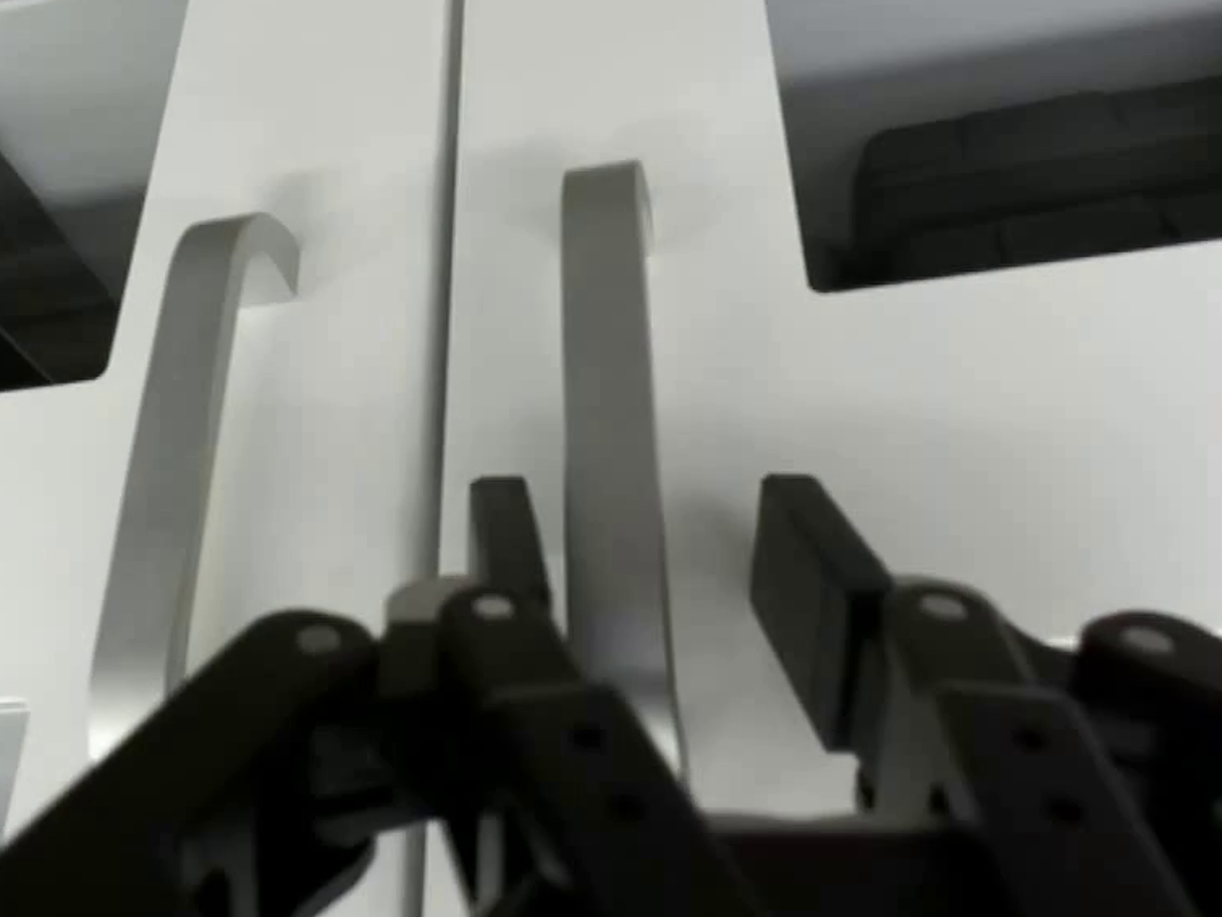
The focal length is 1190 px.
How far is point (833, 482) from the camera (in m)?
0.174
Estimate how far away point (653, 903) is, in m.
0.076
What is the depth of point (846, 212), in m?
0.448
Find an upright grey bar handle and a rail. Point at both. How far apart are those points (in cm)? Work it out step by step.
Upright grey bar handle: at (610, 367), depth ≈ 16.6 cm
Rail: at (1143, 448), depth ≈ 16.7 cm
Offset across the image ≈ 7.6 cm
Depth offset = 16.7 - 16.6 = 0.1 cm
Distance = sqrt(offset across the image^2 + depth offset^2) = sqrt(7.6^2 + 0.1^2) = 7.6 cm
